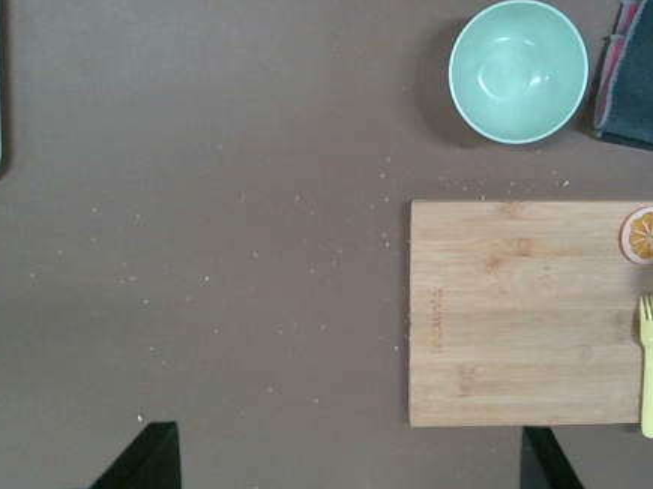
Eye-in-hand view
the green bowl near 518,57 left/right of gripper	Right
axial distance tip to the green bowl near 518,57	384 millimetres
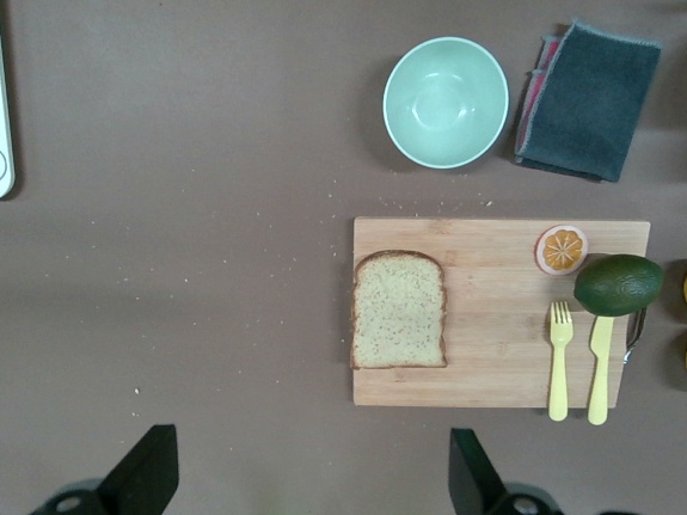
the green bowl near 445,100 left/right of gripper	Right
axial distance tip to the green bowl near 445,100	337 millimetres
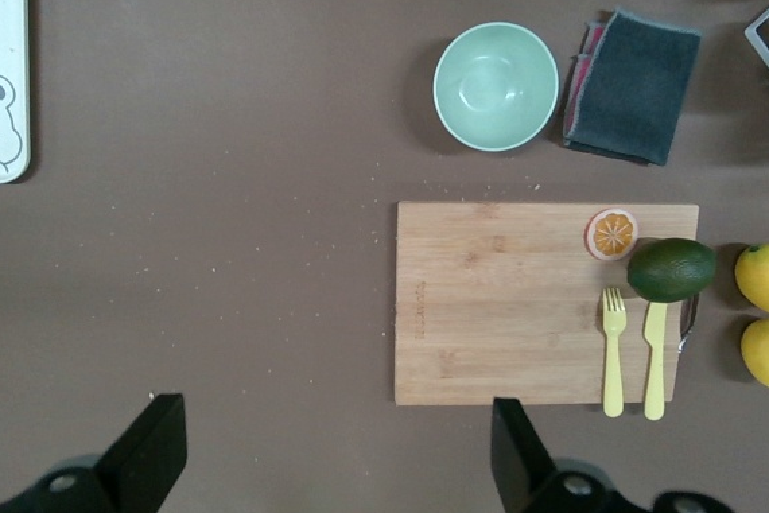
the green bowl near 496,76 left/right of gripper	Right
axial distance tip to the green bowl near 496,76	383 millimetres
